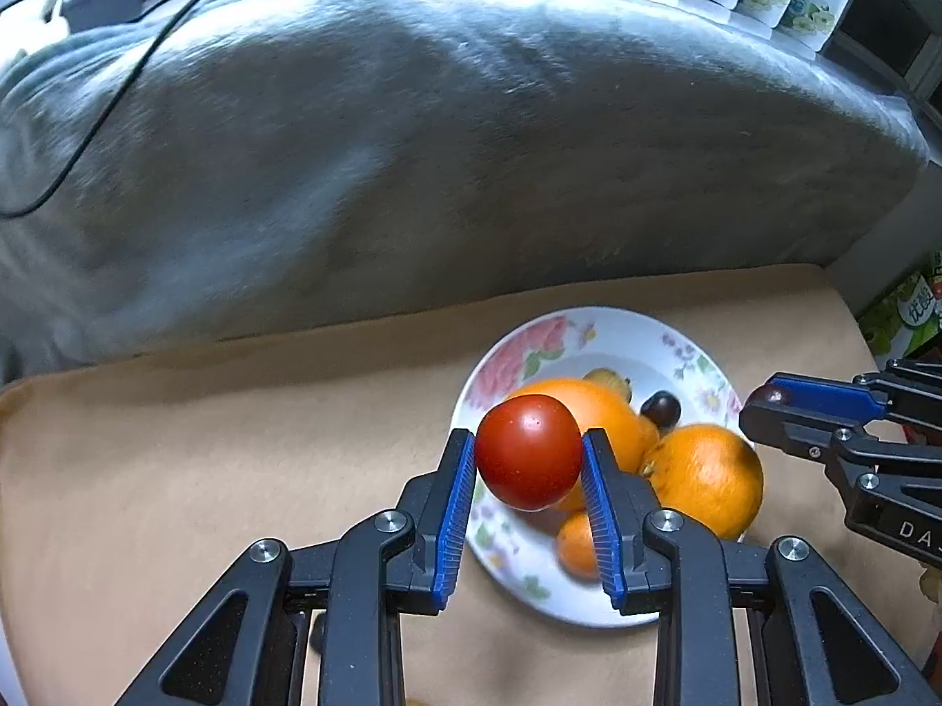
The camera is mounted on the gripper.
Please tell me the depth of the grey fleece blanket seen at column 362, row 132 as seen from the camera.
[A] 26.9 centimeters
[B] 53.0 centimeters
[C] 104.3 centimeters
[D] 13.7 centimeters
[D]
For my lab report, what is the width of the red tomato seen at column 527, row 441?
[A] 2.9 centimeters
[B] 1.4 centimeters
[A]
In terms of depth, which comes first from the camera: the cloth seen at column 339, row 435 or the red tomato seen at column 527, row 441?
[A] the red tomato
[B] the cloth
[A]
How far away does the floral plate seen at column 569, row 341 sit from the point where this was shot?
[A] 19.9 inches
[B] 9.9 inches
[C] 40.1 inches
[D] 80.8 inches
[B]
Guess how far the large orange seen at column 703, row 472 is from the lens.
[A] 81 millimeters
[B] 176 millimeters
[B]
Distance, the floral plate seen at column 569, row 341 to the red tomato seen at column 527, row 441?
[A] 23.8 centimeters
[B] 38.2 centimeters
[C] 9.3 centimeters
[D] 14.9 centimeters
[D]
